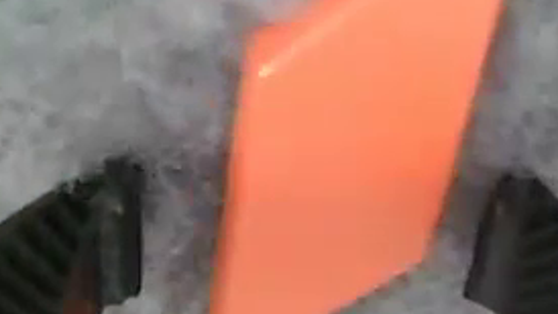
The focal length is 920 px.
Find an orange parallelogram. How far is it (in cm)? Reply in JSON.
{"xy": [367, 111], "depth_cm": 11.1}
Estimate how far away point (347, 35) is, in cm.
10.7
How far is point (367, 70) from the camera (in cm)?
10.9
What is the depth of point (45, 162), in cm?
12.0
